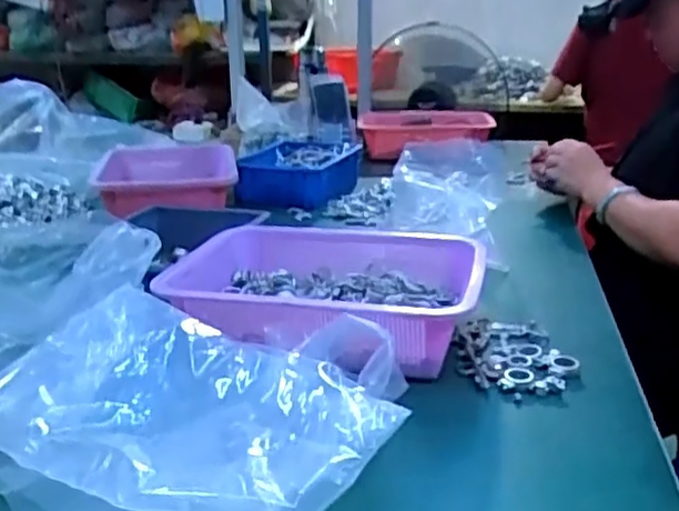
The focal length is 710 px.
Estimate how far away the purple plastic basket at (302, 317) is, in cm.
74.3
